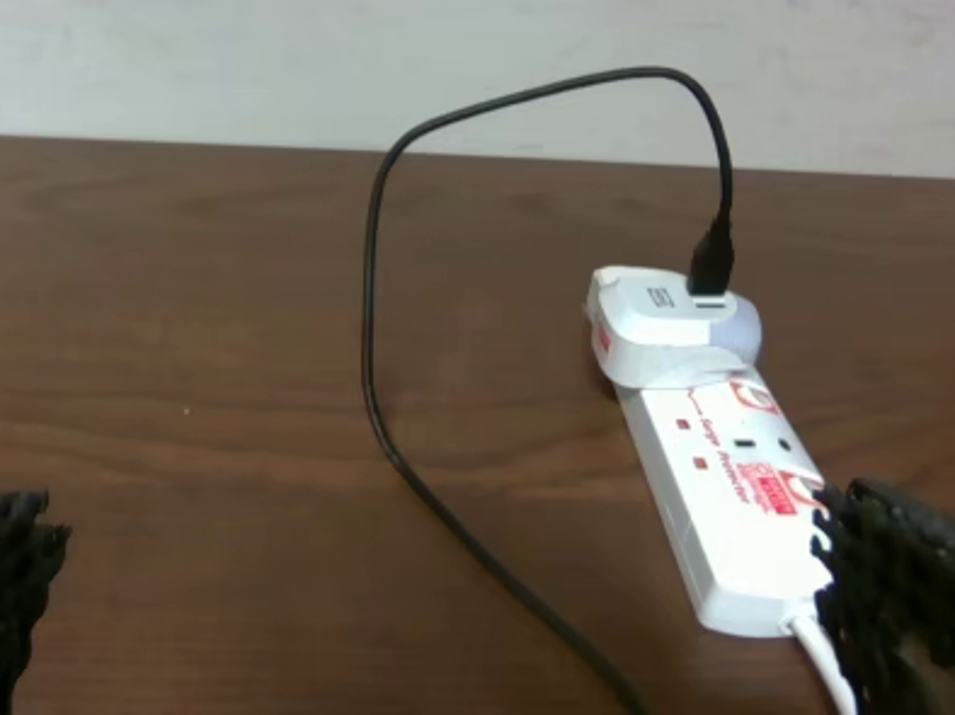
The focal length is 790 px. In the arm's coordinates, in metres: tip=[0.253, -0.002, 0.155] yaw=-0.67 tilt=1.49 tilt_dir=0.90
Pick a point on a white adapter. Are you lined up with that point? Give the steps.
White adapter: at (677, 340)
Going straight down, the gripper lands: below the image
Error right in the image ≈ 0.112 m
Error up in the image ≈ 0.215 m
Image right, in the arm's axes = (cos(yaw), sin(yaw)) = (cos(-0.67), sin(-0.67)) = (0.784, -0.621)
Image up, in the arm's axes = (-sin(yaw), cos(yaw)) = (0.621, 0.784)
Move = error right × image right + error up × image up = 0.112 × (0.784, -0.621) + 0.215 × (0.621, 0.784) = (0.221, 0.099) m
Target = tip + move = (0.253, -0.002) + (0.221, 0.099) = (0.474, 0.097) m
Length of the move = √(0.221² + 0.099²) = 0.242 m
Lined up (within 0.02 m)? 0.242 ≥ 0.02, so no
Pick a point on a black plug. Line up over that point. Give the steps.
Black plug: at (713, 250)
Going straight down, the gripper lands: below the image
Error right in the image ≈ 0.131 m
Error up in the image ≈ 0.247 m
Image right, in the arm's axes = (cos(yaw), sin(yaw)) = (cos(-0.67), sin(-0.67)) = (0.784, -0.621)
Image up, in the arm's axes = (-sin(yaw), cos(yaw)) = (0.621, 0.784)
Move = error right × image right + error up × image up = 0.131 × (0.784, -0.621) + 0.247 × (0.621, 0.784) = (0.256, 0.112) m
Target = tip + move = (0.253, -0.002) + (0.256, 0.112) = (0.509, 0.110) m
Length of the move = √(0.256² + 0.112²) = 0.279 m
Already lined up (within 0.02 m)? 0.279 ≥ 0.02, so no
